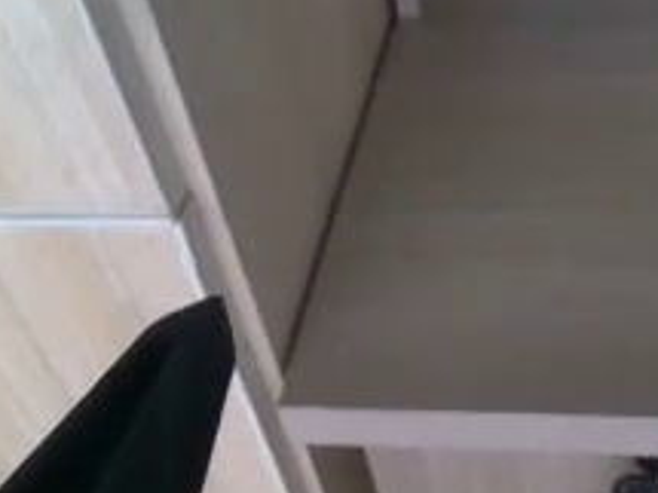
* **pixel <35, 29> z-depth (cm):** 34.4
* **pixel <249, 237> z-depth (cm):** 43.1
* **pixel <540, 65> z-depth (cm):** 58.9
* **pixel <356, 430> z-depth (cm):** 44.8
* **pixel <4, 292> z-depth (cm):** 43.6
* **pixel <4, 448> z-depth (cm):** 51.9
